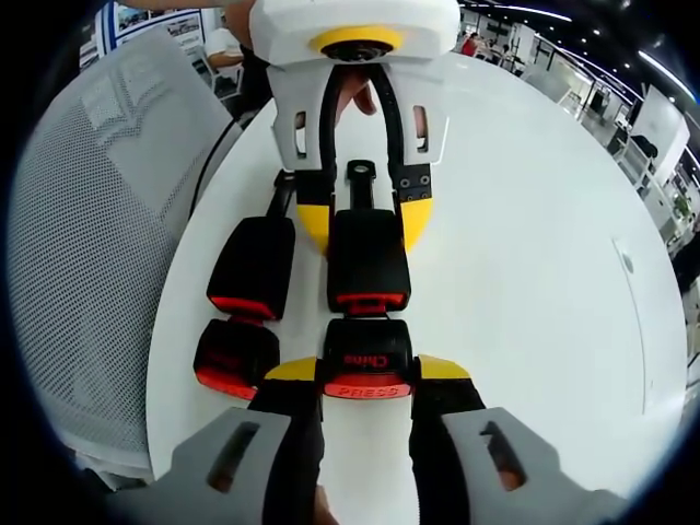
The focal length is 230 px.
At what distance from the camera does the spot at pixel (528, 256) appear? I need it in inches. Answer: 7.4
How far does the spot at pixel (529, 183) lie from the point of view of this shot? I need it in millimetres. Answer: 252
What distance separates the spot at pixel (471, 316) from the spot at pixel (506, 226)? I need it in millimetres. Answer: 117
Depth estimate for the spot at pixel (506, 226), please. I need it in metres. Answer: 0.206
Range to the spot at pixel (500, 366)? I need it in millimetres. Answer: 135
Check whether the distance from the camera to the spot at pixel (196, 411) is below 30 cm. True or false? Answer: True
